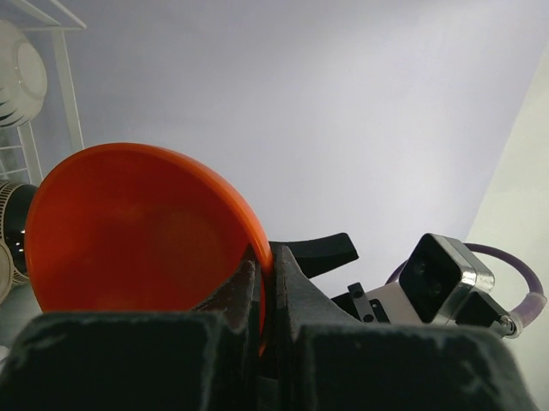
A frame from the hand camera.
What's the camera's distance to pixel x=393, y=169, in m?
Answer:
around 0.646 m
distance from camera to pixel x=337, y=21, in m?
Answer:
around 0.497 m
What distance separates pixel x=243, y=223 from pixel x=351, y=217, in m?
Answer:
around 0.586 m
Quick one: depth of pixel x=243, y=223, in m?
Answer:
around 0.119 m
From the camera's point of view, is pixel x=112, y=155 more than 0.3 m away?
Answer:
no
